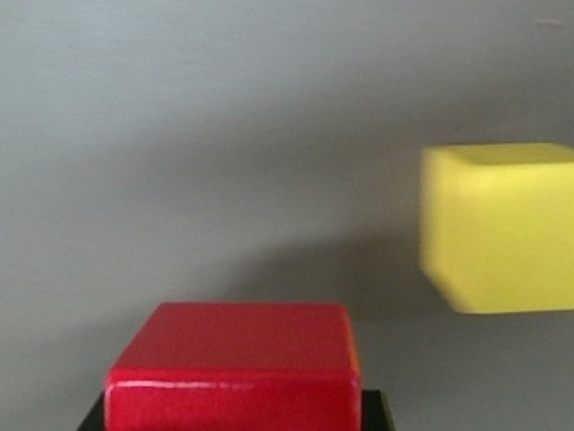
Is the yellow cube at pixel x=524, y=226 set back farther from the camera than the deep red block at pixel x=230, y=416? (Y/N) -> Y
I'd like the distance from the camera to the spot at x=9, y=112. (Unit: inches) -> Roughly 9.4 inches.
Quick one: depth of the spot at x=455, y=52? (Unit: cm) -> Roughly 24.4 centimetres.
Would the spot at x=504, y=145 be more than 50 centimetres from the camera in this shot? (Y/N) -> N
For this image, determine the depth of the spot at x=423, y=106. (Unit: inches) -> Approximately 9.8 inches.
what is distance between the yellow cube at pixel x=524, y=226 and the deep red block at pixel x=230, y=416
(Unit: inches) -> Approximately 4.9 inches.
